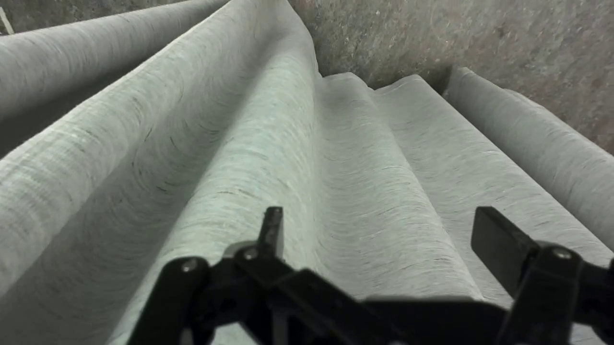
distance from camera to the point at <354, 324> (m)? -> Roughly 0.077 meters from the viewpoint.
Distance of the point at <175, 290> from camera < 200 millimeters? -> Yep
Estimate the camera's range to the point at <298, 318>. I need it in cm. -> Estimated at 8.7 centimeters.
